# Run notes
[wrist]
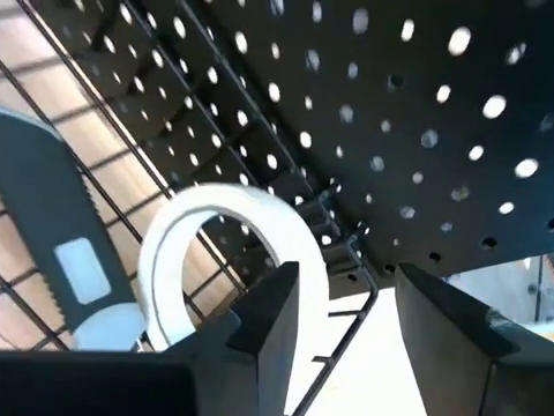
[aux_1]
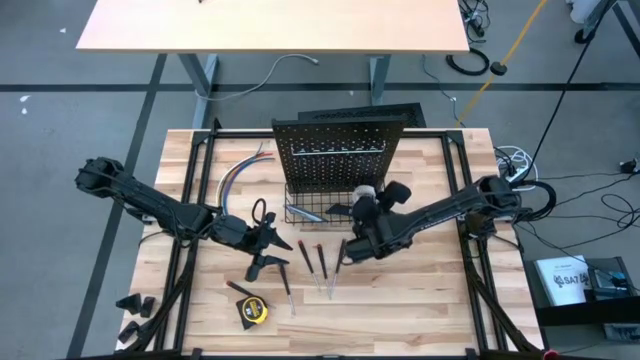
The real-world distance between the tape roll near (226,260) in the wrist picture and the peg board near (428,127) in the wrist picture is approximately 17.7 cm.
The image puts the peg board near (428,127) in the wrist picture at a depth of 14.2 cm.
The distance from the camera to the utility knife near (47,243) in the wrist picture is 17.7 cm.
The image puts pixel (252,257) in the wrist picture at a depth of 24.8 cm.
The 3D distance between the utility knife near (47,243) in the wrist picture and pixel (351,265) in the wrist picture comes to 14.3 cm.
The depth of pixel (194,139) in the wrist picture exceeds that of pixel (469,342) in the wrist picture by 15.6 cm.
